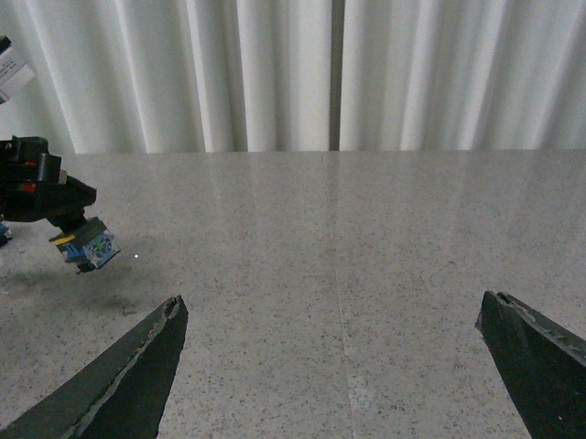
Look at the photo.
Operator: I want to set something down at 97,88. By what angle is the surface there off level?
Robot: 89 degrees
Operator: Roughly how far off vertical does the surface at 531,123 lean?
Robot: 1 degree
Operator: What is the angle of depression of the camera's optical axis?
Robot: 30 degrees
